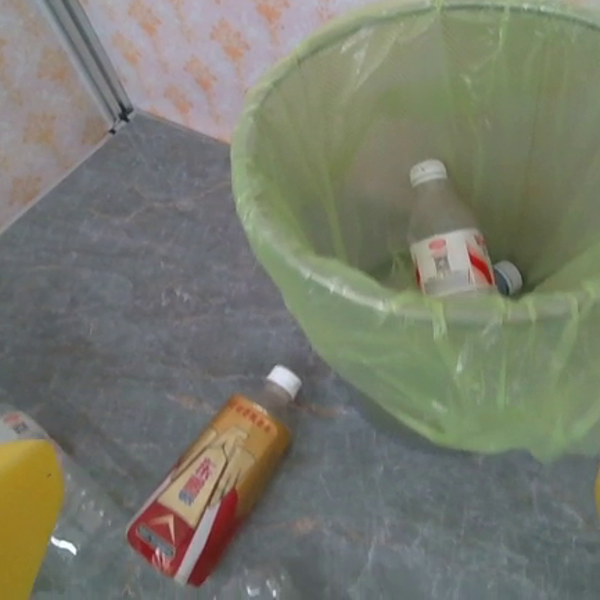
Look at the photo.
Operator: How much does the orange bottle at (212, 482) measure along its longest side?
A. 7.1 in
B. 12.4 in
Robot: A
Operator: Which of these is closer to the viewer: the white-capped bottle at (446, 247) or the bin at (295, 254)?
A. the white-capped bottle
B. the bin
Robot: B
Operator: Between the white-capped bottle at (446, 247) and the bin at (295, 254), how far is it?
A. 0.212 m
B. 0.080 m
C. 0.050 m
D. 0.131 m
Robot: A
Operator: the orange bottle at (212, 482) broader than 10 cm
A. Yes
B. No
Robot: B
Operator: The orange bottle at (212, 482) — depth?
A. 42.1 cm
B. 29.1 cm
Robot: A
